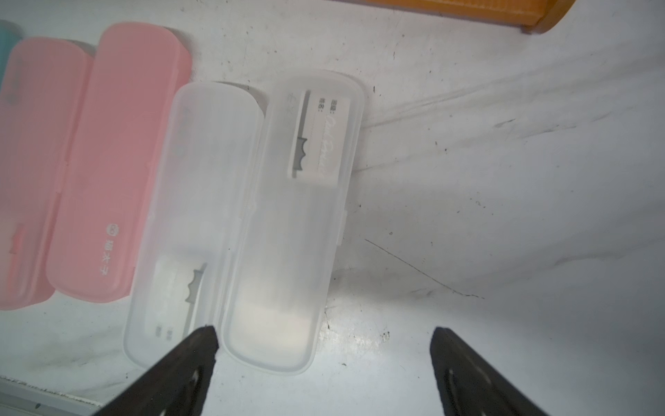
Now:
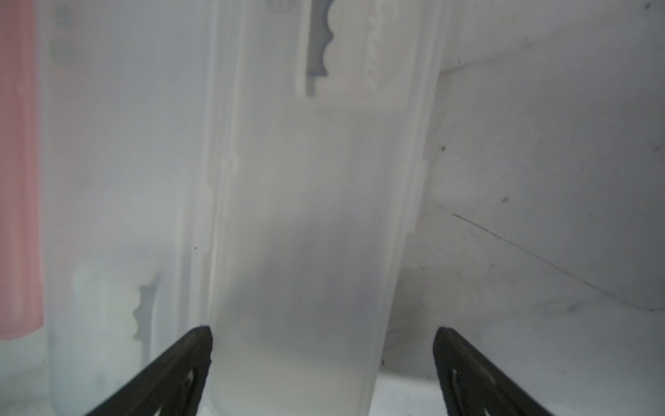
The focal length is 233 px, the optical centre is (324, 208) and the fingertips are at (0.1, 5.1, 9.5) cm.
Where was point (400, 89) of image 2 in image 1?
[336, 178]
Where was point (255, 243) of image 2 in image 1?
[261, 248]
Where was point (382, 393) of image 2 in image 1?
[327, 347]
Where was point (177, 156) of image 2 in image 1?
[224, 201]
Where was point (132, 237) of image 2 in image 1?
[194, 241]
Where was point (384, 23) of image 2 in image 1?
[327, 151]
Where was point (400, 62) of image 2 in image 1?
[336, 166]
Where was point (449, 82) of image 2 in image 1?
[361, 175]
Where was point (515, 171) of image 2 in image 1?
[395, 219]
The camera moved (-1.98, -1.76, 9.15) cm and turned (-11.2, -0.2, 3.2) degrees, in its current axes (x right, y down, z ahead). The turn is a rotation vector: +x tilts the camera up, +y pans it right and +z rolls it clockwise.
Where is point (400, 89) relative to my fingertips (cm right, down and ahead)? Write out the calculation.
Same point in image 1: (336, 178)
Lens distortion: small
Without the rotation = (336, 178) rotated by (11.2, 0.2, -3.2) degrees = (334, 129)
Shift in x = 334 − 400 = -66 px
Pixels from centre = 334 − 324 = 10 px
Depth = (focal length × move right − pixels from centre × move ahead) ÷ shift = (233 × (-1.98) − 10 × 9.15) ÷ (-66) = (-461.34 − 91.5) ÷ (-66) = -552.84 ÷ (-66) = 8.4 cm
Right of the camera ≈ 2.7 cm
Down from the camera ≈ -4.0 cm
From the fingertips = (right, down, depth) − fingertips = (2.7, -4.0, 8.4) − (0.1, 5.1, 9.5) = (2.6, -9.1, -1.1) cm
Is that point where the fingertips would close? no
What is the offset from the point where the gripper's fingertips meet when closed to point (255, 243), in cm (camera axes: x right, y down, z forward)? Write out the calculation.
Same point in image 1: (261, 248)
Lens distortion: small
Without the rotation = (261, 248) rotated by (11.2, 0.2, -3.2) degrees = (264, 205)
Shift in y = 205 − 243 = -38 px
Pixels from centre = 205 − 208 = -3 px
Depth = (focal length × move down − pixels from centre × move ahead) ÷ shift = (233 × (-1.76) − (-3) × 9.15) ÷ (-38) = (-410.08 − (-27.45)) ÷ (-38) = -382.63 ÷ (-38) = 10.1 cm
Right of the camera = (x − centre x) × depth ÷ focal length = (255 − 324) × 10.1 ÷ 233 = -3.0 cm
Down from the camera = (y − centre y) × depth ÷ focal length = (243 − 208) × 10.1 ÷ 233 = 1.5 cm
From the fingertips = (right, down, depth) − fingertips = (-3.0, 1.5, 10.1) − (0.1, 5.1, 9.5) = (-3.1, -3.6, 0.6) cm
Is that point where the fingertips would close? no
